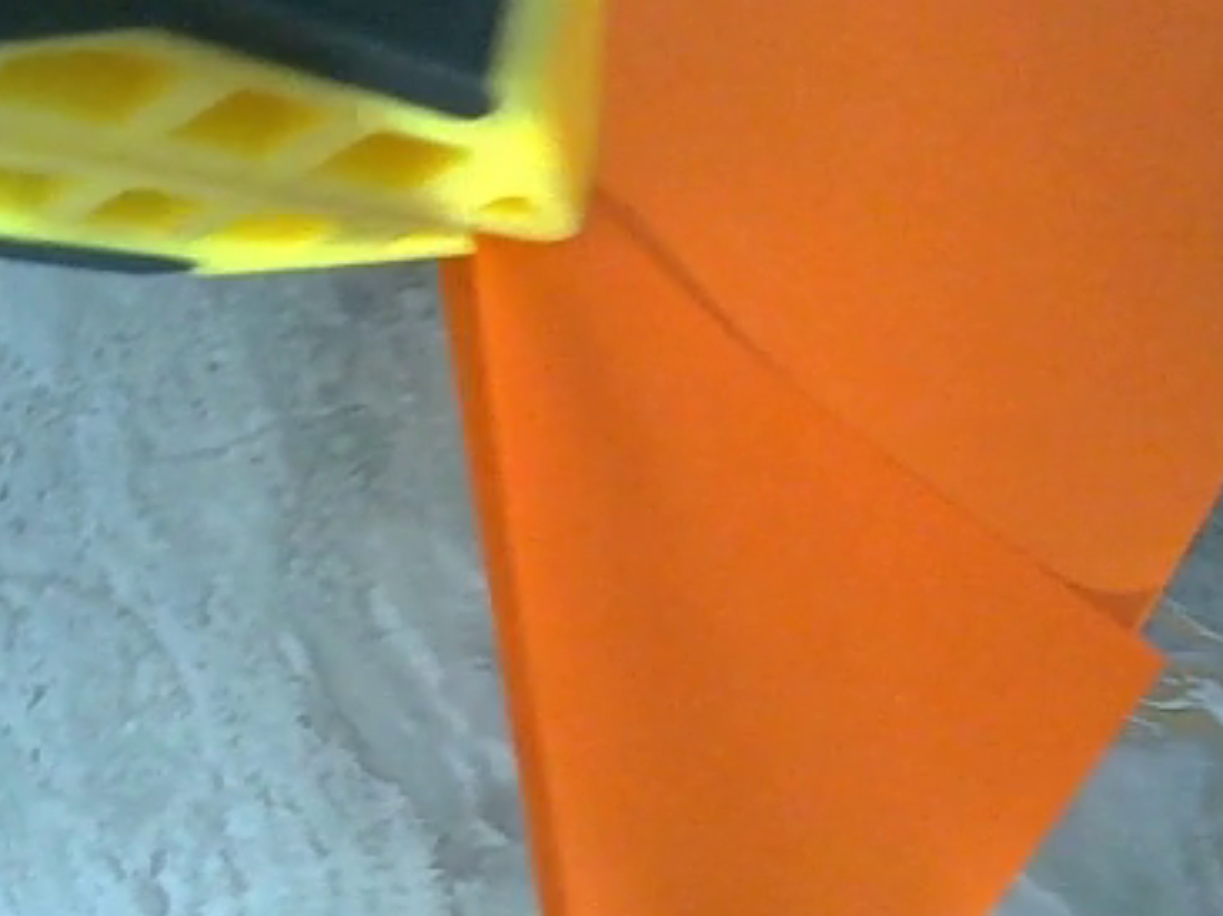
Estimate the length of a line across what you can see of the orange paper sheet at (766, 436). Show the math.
Actual size ~ 8.6 cm
Endpoints: (460, 271), (1130, 633)
Apparent size = sqrt((1130 - 460)**2 + (633 - 271)**2) = 762 px
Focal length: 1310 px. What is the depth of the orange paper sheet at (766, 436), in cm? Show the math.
Distance from the camera = focal length * actual size / apparent size = 1310 * 8.6 / 762 = 14.8 cm
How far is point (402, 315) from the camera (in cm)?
15.5
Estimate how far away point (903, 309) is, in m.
0.149
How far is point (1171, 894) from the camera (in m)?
0.138
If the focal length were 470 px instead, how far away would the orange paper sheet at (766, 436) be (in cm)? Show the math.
Distance from the camera = focal length * actual size / apparent size = 470 * 8.6 / 762 = 5.3 cm
